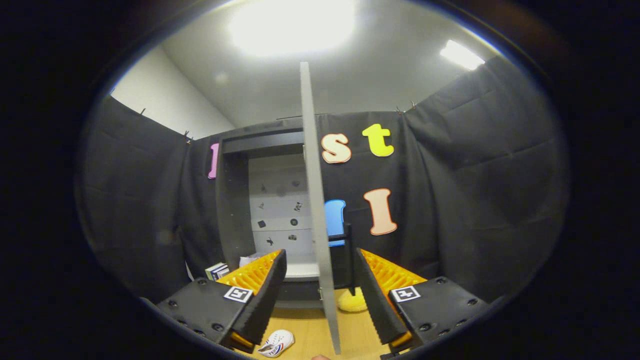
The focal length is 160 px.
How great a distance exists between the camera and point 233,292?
0.057 m

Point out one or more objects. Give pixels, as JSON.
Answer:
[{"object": "white shoe", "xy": [276, 343]}, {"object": "wooden floor", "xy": [310, 330]}, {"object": "shoe cabinet door", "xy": [315, 200]}, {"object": "soft yellow slipper", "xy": [352, 301]}]

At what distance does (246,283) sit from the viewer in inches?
2.98
